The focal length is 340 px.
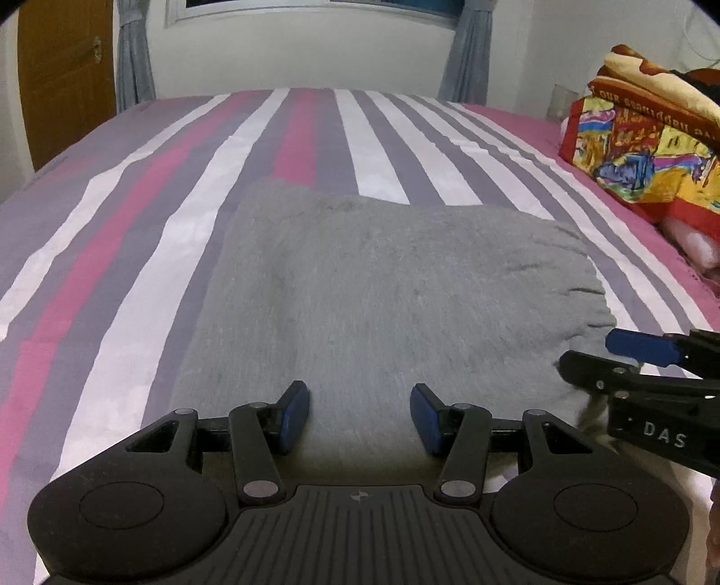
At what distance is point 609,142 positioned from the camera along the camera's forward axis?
23.09 inches

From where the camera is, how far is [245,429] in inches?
3.38

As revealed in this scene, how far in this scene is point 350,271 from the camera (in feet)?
0.672

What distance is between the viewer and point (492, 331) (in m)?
0.180

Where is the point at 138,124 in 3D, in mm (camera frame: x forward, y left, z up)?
(622, 575, 484)

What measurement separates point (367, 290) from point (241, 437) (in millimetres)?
128

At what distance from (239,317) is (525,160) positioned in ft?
2.095

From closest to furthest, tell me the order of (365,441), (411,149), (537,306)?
1. (365,441)
2. (537,306)
3. (411,149)

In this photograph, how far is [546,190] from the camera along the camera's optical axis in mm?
462

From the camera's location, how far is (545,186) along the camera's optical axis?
0.477 m

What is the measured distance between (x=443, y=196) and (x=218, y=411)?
1.153 feet

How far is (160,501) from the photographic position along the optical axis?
5.0cm

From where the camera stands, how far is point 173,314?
0.711 feet

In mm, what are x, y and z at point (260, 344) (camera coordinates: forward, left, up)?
(163, 51, -16)

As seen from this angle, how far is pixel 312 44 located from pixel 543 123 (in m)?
1.248

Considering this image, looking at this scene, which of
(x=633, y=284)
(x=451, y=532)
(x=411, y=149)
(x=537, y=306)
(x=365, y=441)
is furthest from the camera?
(x=411, y=149)

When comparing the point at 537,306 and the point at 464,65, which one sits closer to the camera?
the point at 537,306

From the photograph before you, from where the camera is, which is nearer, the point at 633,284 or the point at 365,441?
the point at 365,441

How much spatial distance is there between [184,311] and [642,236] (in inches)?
26.87

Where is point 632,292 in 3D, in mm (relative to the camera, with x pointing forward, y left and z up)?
(298, -314, 24)

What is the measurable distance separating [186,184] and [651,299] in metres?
0.599

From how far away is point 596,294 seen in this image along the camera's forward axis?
0.204 m

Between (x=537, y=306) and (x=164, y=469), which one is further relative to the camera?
(x=537, y=306)
